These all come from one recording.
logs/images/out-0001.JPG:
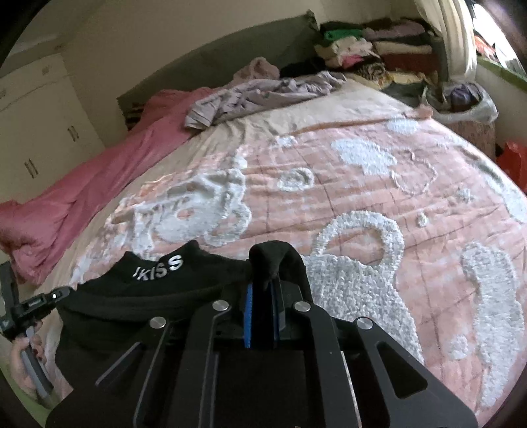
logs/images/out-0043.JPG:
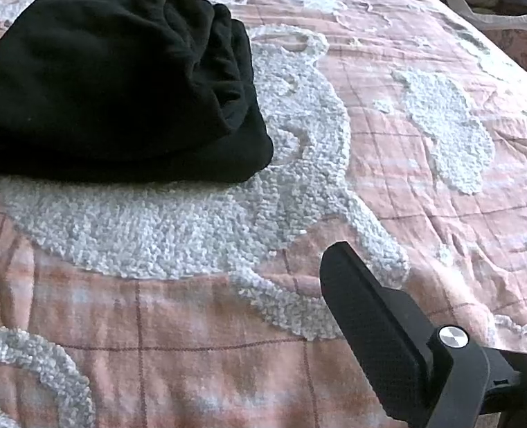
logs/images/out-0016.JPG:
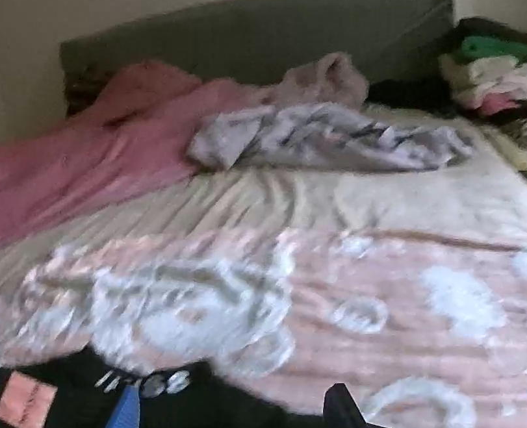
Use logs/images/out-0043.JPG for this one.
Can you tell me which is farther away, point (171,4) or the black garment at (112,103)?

point (171,4)

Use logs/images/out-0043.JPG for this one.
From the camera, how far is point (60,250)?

8.3 inches

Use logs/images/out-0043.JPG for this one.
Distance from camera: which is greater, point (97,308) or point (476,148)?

point (476,148)

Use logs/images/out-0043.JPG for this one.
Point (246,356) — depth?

7.8 inches

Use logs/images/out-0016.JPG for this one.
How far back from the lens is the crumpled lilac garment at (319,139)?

37.0 inches

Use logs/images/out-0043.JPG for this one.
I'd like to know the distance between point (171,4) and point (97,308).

10.6 inches

